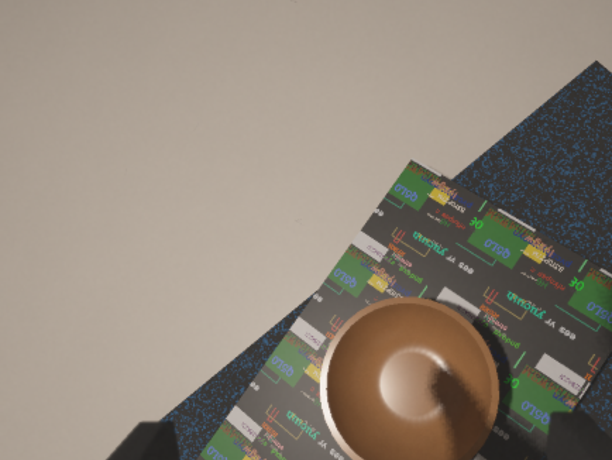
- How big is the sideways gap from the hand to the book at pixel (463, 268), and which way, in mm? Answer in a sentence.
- Lining my fingers up with the book at pixel (463, 268) takes a sideways move of 54 mm to the right.
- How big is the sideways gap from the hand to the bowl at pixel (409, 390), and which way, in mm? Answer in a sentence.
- Lining my fingers up with the bowl at pixel (409, 390) takes a sideways move of 25 mm to the right.
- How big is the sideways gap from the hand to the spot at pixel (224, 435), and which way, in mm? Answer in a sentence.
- Lining my fingers up with the spot at pixel (224, 435) takes a sideways move of 70 mm to the left.
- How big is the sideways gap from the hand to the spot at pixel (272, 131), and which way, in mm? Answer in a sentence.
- Lining my fingers up with the spot at pixel (272, 131) takes a sideways move of 55 mm to the left.
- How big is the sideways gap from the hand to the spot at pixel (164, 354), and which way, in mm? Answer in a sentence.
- Lining my fingers up with the spot at pixel (164, 354) takes a sideways move of 119 mm to the left.
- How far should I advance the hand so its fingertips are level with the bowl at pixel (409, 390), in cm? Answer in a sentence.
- The remaining forward travel before the fingers are even with the bowl at pixel (409, 390) is 12.7 cm.
